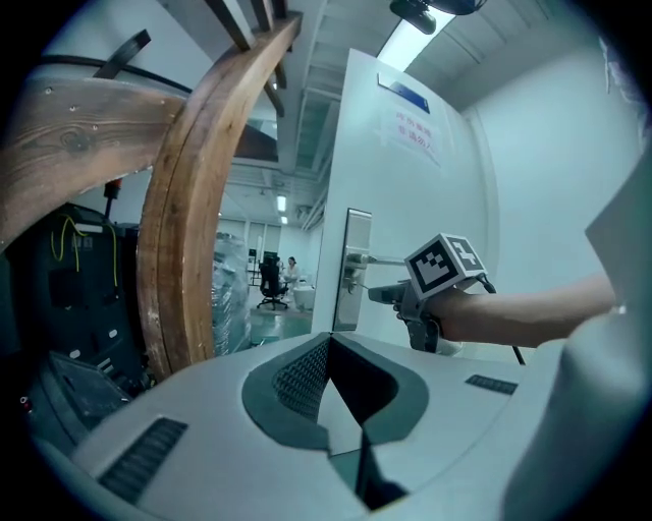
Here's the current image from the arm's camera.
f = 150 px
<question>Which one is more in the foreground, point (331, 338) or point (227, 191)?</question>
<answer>Point (331, 338)</answer>
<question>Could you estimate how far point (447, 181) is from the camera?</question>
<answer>485 mm</answer>
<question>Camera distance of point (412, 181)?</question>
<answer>434 mm</answer>
